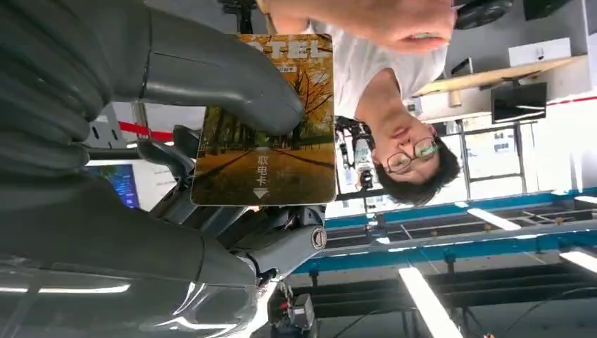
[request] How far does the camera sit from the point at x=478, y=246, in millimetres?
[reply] 3981 mm.
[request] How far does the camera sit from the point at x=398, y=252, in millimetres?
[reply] 4055 mm.
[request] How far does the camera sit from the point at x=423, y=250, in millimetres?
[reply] 4022 mm.
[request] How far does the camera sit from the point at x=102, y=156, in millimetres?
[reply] 1141 mm.
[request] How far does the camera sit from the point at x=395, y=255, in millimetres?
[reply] 4057 mm.
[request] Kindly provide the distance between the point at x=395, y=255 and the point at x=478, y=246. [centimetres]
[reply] roughly 108.6 cm
